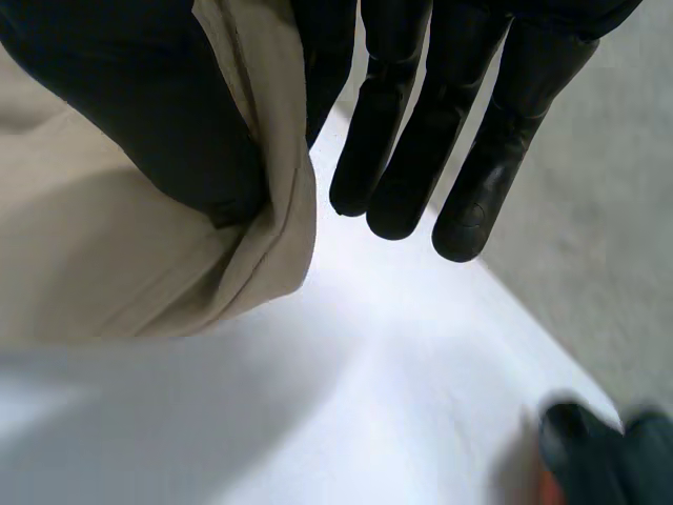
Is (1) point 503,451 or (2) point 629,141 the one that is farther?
(2) point 629,141

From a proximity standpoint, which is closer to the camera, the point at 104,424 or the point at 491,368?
the point at 104,424

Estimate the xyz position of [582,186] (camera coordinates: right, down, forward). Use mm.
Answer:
(352, -88, 581)

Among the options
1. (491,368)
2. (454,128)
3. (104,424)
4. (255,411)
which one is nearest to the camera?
(454,128)

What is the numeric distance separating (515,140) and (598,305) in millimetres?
602

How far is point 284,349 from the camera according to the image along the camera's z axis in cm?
26.1

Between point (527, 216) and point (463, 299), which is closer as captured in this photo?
point (463, 299)

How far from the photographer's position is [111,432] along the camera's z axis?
170 mm

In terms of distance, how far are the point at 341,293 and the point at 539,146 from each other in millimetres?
428

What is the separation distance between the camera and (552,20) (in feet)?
0.286

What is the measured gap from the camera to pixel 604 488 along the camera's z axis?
0.260 metres

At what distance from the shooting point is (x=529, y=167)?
1.991 feet

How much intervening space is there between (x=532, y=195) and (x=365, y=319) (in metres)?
0.408

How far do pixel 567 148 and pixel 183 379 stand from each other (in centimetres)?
58.8

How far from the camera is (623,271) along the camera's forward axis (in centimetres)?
57.9

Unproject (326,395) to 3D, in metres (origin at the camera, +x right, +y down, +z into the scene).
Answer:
(-0.004, 0.091, 0.258)

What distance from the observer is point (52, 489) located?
5.77 inches

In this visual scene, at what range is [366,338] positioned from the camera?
32.3cm

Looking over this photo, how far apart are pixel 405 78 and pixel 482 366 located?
35.4cm

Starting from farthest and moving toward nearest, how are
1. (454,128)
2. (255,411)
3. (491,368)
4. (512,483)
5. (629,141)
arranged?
(629,141) > (491,368) > (512,483) > (255,411) > (454,128)

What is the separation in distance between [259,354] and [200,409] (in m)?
0.053

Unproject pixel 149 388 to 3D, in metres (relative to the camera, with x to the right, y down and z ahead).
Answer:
(-0.085, 0.065, 0.192)

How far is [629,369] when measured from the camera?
600 mm
